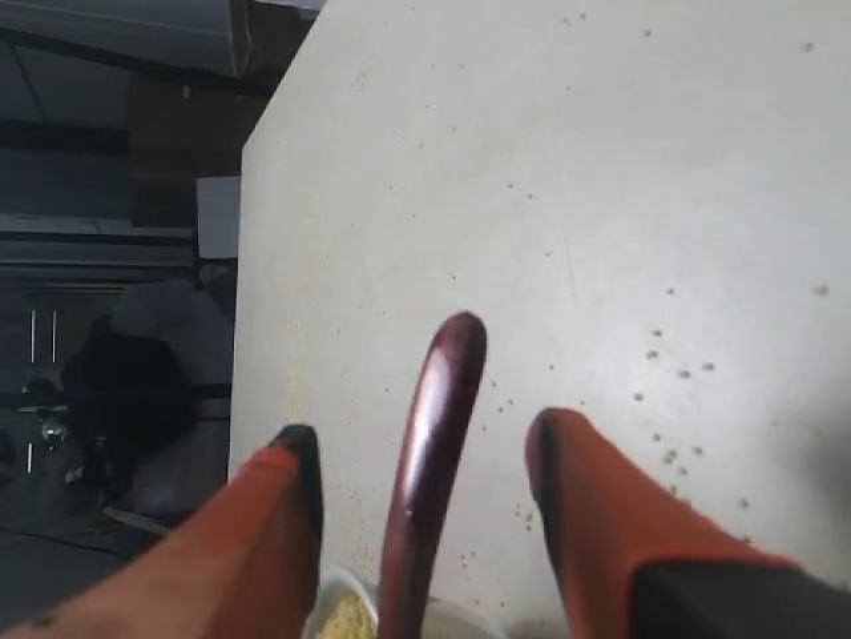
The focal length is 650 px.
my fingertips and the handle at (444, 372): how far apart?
About 2.0 centimeters from the handle at (444, 372).
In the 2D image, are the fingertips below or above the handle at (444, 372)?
The fingertips appear below the handle at (444, 372) in the 2D image.
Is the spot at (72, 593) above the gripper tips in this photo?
No.
